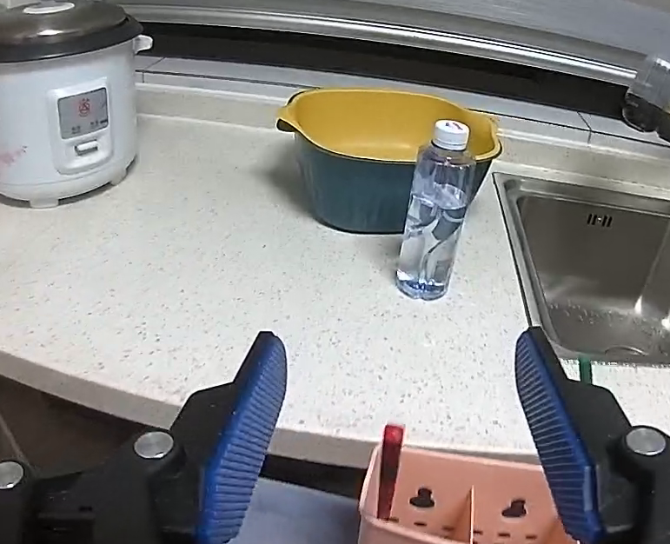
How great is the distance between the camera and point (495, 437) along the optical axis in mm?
404

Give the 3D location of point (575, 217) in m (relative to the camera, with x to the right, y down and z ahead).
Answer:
(0.390, -0.082, 0.806)

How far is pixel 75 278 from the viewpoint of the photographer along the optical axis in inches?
20.51

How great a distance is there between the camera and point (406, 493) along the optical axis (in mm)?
317

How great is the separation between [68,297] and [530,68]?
0.801 meters

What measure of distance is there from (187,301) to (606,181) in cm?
72.0

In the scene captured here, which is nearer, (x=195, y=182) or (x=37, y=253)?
(x=37, y=253)

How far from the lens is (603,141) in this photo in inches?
32.65

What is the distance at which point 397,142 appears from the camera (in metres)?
0.759

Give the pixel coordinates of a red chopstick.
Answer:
[391,464]

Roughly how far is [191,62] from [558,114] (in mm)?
688

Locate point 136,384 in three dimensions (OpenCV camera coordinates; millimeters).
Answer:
(-167, 97, 423)

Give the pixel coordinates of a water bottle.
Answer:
[436,222]

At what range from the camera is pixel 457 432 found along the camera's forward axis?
0.409 m

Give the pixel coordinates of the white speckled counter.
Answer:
[154, 278]

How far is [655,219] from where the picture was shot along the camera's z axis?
785 millimetres

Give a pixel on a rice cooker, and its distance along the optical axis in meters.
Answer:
(48, 104), 0.532 meters

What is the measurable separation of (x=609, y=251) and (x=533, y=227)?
15.4cm

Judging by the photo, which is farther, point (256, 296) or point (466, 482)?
point (256, 296)

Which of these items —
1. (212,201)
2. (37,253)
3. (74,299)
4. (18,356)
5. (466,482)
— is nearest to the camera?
(466,482)

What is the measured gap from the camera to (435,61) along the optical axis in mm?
863
